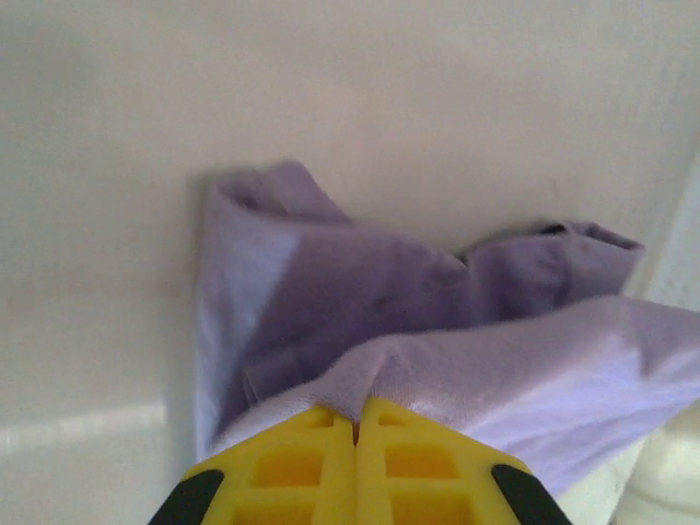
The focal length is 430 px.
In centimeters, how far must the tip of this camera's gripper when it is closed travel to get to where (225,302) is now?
7.5

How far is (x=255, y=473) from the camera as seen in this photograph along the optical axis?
0.06 m

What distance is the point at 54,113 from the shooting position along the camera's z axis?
0.358 ft

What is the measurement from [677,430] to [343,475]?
2.499ft

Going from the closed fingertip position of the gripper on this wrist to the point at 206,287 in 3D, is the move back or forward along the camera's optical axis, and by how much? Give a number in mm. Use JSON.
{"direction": "forward", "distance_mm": 53}

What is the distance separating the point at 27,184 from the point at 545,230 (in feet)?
0.83

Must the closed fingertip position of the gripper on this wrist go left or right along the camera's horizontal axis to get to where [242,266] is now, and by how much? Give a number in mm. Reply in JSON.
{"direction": "left", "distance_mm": 38}

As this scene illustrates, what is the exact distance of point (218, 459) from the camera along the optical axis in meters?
0.07

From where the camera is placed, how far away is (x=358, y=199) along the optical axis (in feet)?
0.57

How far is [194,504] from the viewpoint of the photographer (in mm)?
56

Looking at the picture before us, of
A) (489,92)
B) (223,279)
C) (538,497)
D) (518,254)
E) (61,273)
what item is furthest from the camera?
(518,254)

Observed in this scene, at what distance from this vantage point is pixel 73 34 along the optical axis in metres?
0.11

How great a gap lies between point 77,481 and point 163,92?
132 mm

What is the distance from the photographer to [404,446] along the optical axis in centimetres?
7.2

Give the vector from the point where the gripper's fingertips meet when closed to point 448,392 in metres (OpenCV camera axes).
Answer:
(0.028, 0.004, 0.036)

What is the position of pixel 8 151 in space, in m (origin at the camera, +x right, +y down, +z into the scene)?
(-0.086, -0.028, 0.106)

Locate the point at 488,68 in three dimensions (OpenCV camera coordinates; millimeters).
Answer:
(61, -86, 191)

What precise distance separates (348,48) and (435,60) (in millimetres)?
43

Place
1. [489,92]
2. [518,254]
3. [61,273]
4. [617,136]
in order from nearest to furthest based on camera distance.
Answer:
[61,273]
[489,92]
[518,254]
[617,136]

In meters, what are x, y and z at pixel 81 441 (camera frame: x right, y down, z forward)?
(-0.089, 0.060, 0.141)

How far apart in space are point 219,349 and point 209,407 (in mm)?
24

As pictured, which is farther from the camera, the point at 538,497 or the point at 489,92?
the point at 489,92

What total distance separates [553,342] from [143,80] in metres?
0.16

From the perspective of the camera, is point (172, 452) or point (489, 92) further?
point (489, 92)

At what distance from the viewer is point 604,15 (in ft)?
0.74

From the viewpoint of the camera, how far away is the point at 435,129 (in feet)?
0.61

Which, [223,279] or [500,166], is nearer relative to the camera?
[223,279]
